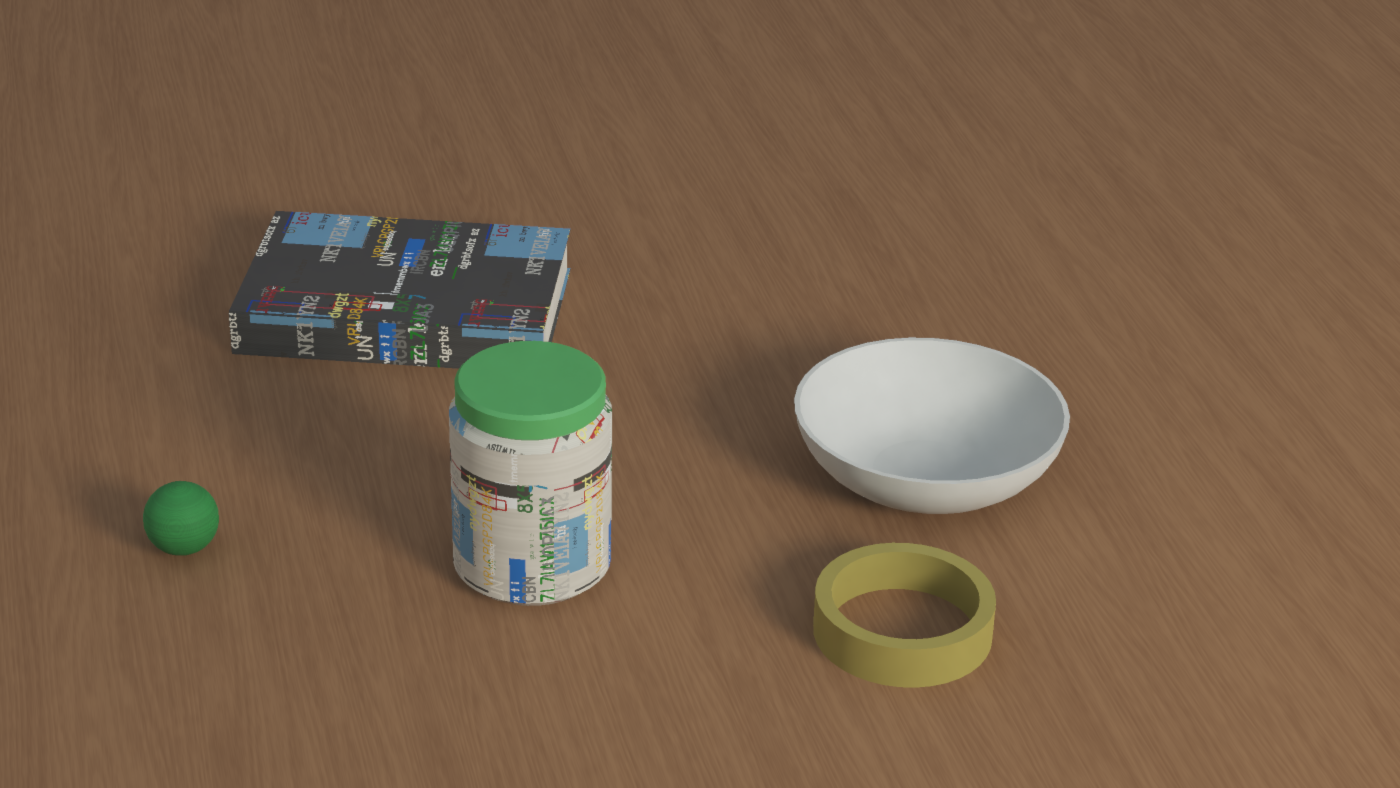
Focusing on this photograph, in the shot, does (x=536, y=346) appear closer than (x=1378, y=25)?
Yes

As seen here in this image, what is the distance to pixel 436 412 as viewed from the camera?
1546mm

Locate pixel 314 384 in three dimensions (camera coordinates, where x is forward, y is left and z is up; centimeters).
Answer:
(156.9, 22.8, 0.6)

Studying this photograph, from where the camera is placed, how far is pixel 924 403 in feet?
5.058

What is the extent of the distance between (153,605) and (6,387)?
0.244 meters

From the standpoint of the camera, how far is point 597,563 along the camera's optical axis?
1.390 metres

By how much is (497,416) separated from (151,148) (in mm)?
598

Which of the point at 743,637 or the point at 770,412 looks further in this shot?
the point at 770,412

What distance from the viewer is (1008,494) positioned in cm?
143.8

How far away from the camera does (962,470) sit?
1.500 meters

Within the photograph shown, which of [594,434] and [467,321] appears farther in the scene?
[467,321]

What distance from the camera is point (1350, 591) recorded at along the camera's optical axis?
141.6cm

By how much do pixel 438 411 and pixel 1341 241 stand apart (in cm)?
62.1

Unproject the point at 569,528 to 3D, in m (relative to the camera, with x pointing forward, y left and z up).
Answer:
(1.362, 0.067, -0.069)

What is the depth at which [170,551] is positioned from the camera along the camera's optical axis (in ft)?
4.606

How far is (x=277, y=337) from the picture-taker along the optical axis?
1.587 meters

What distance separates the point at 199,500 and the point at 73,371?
21.6 centimetres

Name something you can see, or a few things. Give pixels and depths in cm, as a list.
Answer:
- book (397, 289): 160.8 cm
- ball (181, 518): 139.4 cm
